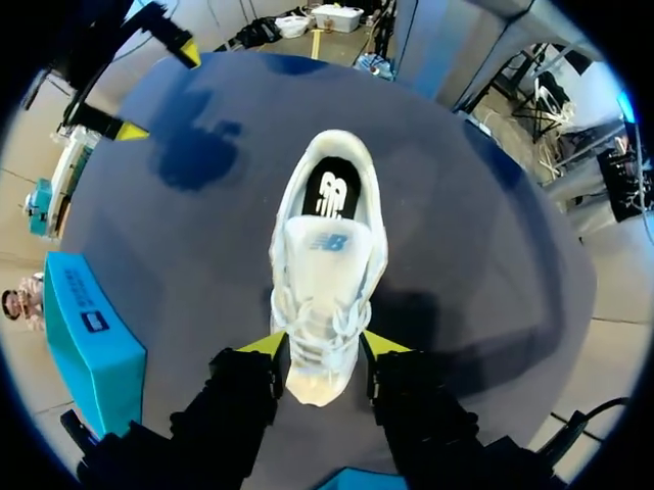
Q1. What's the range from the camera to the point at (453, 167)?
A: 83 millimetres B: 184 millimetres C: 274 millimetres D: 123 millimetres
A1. C

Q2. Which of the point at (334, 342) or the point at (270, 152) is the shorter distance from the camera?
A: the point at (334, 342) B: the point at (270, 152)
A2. A

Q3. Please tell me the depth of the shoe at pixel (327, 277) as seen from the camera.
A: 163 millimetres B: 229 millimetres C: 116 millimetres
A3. A

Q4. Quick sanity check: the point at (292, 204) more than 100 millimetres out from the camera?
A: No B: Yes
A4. B

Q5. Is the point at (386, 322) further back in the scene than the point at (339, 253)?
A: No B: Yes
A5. B

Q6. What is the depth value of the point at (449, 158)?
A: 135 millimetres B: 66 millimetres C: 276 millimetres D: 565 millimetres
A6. C

